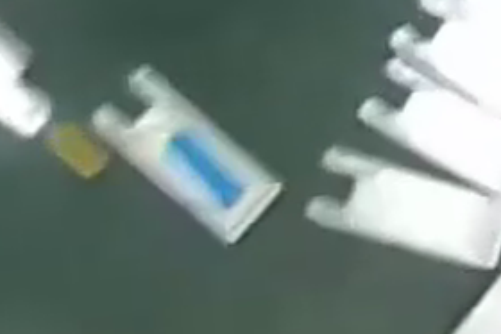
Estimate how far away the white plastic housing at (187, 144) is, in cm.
78.6
